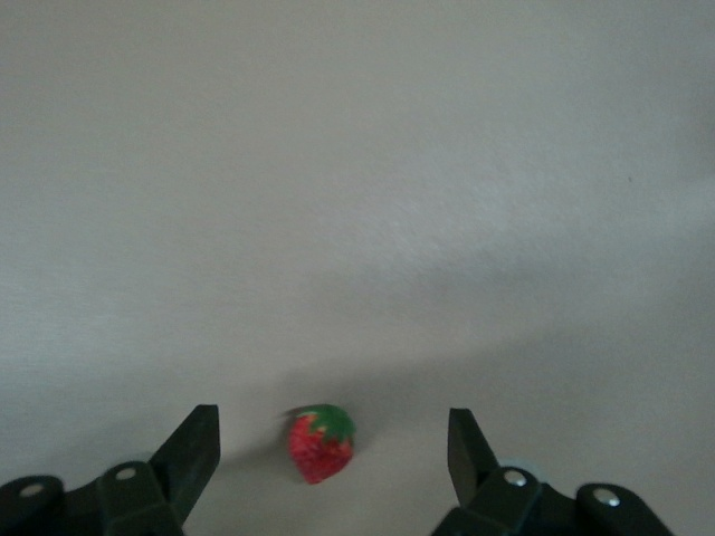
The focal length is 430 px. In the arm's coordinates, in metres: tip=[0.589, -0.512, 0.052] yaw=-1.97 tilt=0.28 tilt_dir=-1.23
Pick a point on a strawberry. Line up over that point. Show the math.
Strawberry: pixel (321, 442)
Going straight down, the gripper lands at: (322, 415)
Offset right in the image ≈ -0.002 m
Offset up in the image ≈ -0.011 m
Image right, in the arm's axes = (cos(yaw), sin(yaw)) = (cos(-1.97), sin(-1.97)) = (-0.389, -0.921)
Image up, in the arm's axes = (-sin(yaw), cos(yaw)) = (0.921, -0.389)
Move = offset right · image right + offset up · image up = -0.002 · (-0.389, -0.921) + (-0.011) · (0.921, -0.389) = (-0.009, 0.006) m
Target = tip + move = (0.589, -0.512) + (-0.009, 0.006) = (0.580, -0.506) m
Length of the move = √((-0.009)² + 0.006²) = 0.011 m
Lined up already (within 0.02 m)? 0.011 < 0.02, so yes
